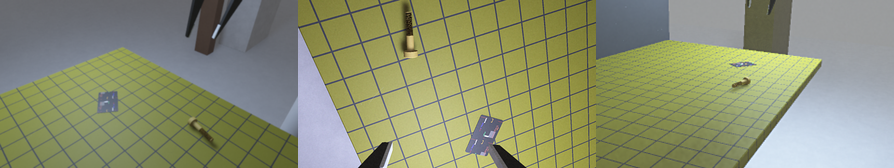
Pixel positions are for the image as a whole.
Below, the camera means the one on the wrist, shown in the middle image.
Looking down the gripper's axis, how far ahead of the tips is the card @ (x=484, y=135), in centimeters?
Approx. 25.8cm.
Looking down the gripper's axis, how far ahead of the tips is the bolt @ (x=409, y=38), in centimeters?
Approx. 18.4cm.
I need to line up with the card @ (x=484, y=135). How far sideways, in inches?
4.2in to the right, approximately.
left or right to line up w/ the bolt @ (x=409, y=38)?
From what I can see, left.
